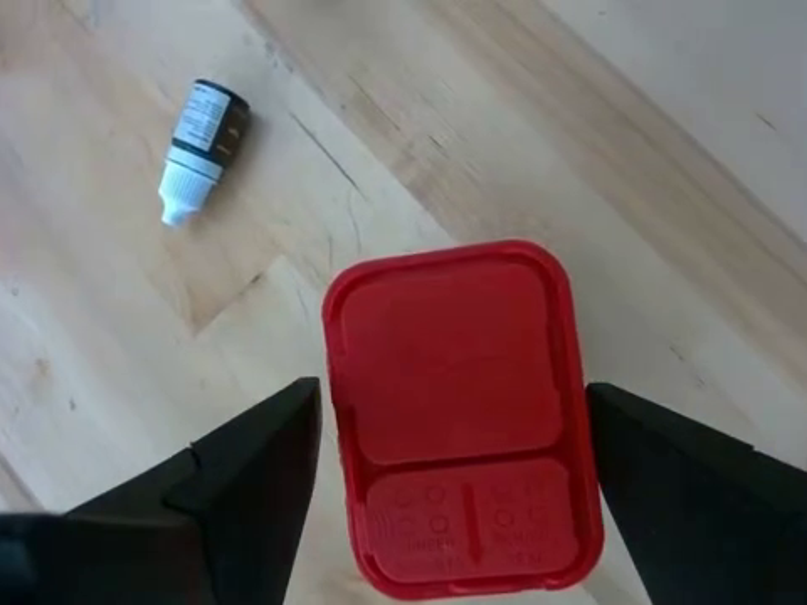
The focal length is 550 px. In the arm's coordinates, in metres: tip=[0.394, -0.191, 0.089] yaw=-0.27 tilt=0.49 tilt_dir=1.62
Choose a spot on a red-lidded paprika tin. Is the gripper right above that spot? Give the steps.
Red-lidded paprika tin: at (461, 419)
Where the gripper would land: (455, 402)
Offset right in the picture ≈ 0.002 m
Offset up in the picture ≈ -0.003 m
Picture right, in the arm's axes = (cos(yaw), sin(yaw)) = (cos(-0.27), sin(-0.27)) = (0.964, -0.267)
Picture up, in the arm's axes = (-sin(yaw), cos(yaw)) = (0.267, 0.964)
Move = offset right × picture right + offset up × picture up = 0.002 × (0.964, -0.267) + (-0.003) × (0.267, 0.964) = (0.001, -0.003) m
Target = tip + move = (0.394, -0.191) + (0.001, -0.003) = (0.395, -0.194) m
Length of the move = √(0.001² + (-0.003)²) = 0.003 m
Lined up (within 0.02 m)? 0.003 < 0.02, so yes
